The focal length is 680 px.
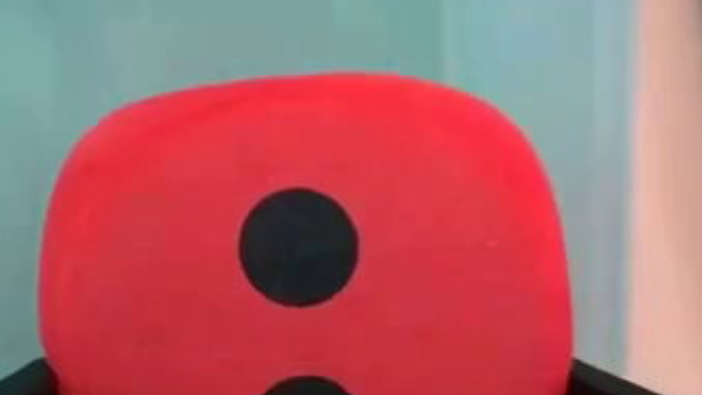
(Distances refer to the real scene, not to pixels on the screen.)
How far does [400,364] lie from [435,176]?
1.01 inches

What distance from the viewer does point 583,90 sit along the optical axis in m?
0.195

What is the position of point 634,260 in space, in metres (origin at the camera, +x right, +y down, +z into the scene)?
(0.074, 0.018, 0.194)

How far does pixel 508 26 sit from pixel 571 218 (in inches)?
2.10

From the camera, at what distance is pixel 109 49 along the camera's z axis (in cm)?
16.7

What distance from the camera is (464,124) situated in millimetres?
97

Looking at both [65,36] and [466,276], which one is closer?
[466,276]

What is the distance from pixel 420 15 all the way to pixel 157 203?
117 mm

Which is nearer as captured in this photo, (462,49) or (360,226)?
(360,226)

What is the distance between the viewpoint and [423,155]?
9.5 cm

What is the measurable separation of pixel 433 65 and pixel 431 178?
0.097 m

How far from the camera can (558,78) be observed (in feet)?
0.637

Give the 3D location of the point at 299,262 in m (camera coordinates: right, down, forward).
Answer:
(-0.007, 0.009, 0.091)

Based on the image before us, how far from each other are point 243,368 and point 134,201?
0.089 ft

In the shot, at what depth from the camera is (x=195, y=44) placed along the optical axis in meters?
0.173

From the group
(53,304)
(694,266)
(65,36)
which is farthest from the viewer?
(694,266)

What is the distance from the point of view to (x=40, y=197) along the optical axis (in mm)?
161

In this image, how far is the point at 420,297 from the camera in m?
0.093

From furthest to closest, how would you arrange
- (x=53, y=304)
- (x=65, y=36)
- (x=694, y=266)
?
1. (x=694, y=266)
2. (x=65, y=36)
3. (x=53, y=304)

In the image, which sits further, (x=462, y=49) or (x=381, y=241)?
(x=462, y=49)

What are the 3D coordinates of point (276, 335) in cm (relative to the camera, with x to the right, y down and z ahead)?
(-1.0, 1.9, 8.9)

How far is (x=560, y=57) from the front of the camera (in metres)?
0.195

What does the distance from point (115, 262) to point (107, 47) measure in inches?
3.83
